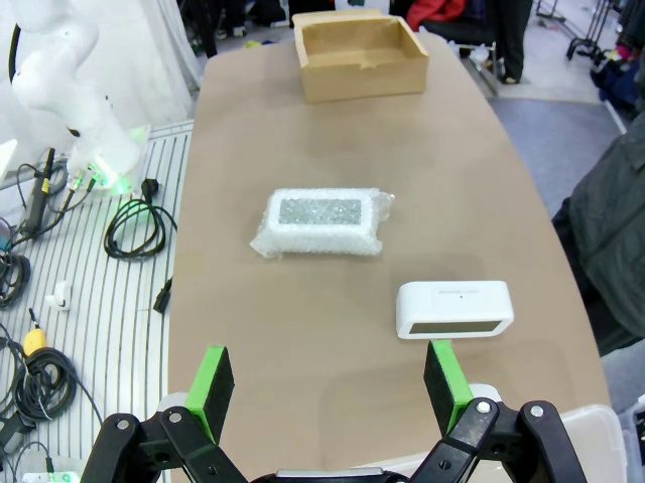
depth of the open brown cardboard box at (x=360, y=52)
Answer: Around 30.1 inches
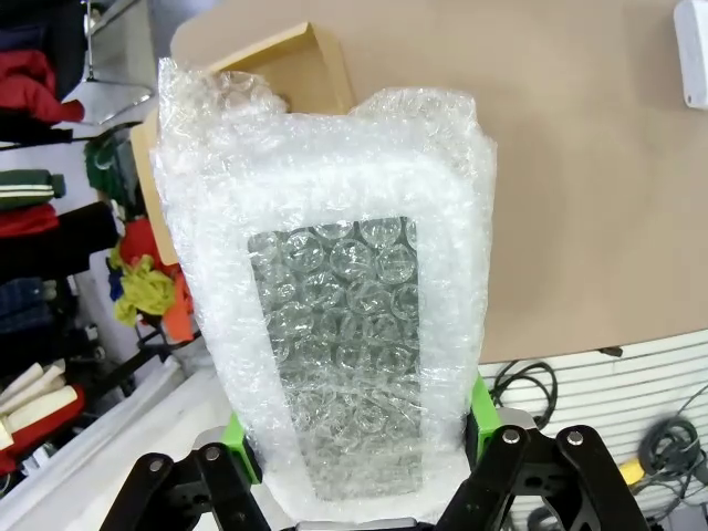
depth of the wrapped clock at (x=343, y=332)
Answer: Around 3.9 inches
